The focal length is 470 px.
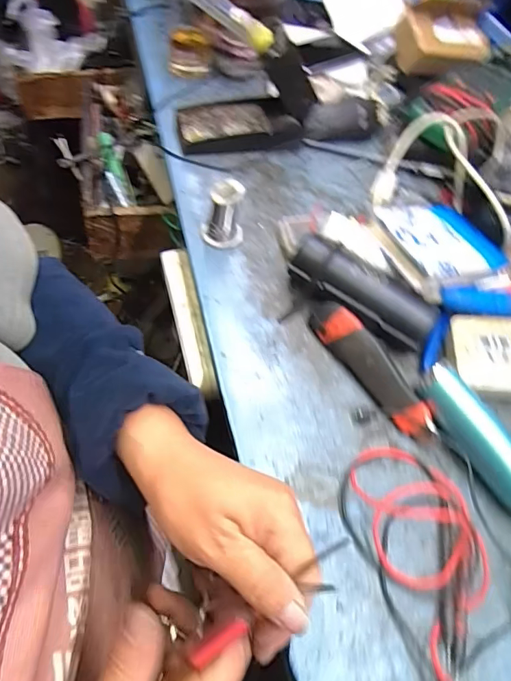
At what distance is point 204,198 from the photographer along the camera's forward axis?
0.556 m

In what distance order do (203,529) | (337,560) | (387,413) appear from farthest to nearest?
(387,413), (337,560), (203,529)

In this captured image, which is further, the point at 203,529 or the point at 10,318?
the point at 10,318

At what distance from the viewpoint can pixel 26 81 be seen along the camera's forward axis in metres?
0.830

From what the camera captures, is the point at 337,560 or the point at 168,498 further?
the point at 337,560

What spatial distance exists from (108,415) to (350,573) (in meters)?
0.220

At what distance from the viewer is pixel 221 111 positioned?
61.6 centimetres

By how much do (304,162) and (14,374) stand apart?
0.464 meters

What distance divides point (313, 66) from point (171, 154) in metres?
0.275

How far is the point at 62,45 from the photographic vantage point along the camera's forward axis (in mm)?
834

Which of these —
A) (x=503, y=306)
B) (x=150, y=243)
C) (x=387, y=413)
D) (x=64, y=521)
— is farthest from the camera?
(x=150, y=243)

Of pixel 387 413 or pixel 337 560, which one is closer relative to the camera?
pixel 337 560

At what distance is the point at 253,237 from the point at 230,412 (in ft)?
0.710

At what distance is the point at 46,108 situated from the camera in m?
0.860

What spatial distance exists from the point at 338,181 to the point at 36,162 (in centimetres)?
135.2

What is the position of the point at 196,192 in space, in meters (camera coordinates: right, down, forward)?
(-0.073, -0.182, 0.563)

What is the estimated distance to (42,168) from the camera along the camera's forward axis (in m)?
1.564

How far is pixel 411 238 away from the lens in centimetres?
47.0

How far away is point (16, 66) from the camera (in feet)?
2.678

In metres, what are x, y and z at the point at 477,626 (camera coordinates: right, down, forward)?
(0.163, 0.210, 0.363)

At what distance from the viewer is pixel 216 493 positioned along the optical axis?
28.5 centimetres

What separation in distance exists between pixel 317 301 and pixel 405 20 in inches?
21.65

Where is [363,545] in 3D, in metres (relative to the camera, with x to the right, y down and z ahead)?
(0.084, 0.160, 0.379)
